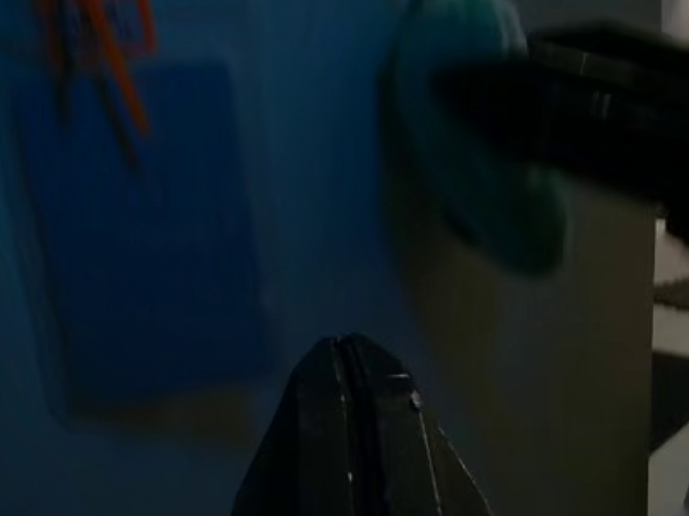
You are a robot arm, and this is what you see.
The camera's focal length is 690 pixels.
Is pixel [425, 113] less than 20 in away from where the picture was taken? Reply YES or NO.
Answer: YES
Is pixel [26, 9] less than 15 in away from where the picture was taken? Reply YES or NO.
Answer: YES
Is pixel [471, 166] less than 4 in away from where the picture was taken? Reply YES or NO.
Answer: NO
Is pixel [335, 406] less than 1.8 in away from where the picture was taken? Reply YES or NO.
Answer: NO
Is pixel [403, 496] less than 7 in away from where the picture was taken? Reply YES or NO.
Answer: YES
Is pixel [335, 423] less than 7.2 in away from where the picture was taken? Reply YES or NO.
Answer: YES
